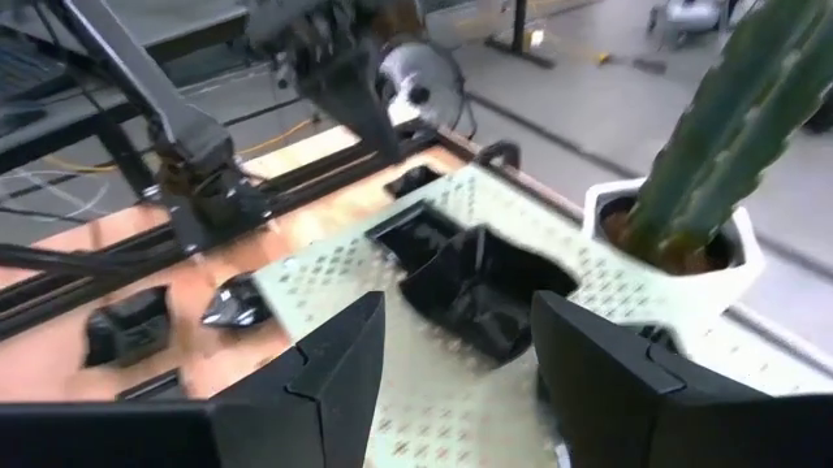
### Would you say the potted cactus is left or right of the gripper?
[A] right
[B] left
[A]

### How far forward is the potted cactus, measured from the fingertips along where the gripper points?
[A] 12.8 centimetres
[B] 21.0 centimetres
[B]

